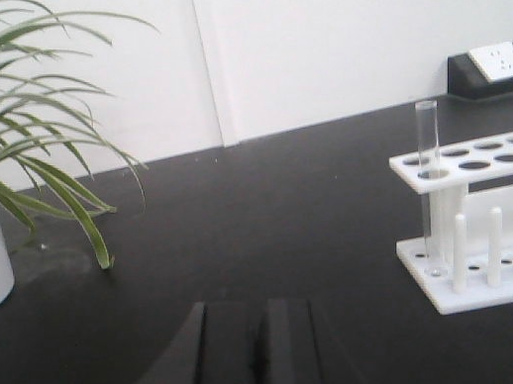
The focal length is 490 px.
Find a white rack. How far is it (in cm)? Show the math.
Position in the image: (508, 240)
Edge pixels: (480, 138), (511, 301)
Span in the image = √((511 − 480)² + (301 − 138)²) = 166 px
Physical span ≈ 14.3 cm
Depth = focal length × physical span ÷ span in the image = 490 × 14.3 ÷ 166 = 42.2 cm
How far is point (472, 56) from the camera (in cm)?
90.5
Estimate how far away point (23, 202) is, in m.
0.625
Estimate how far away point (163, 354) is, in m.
0.095
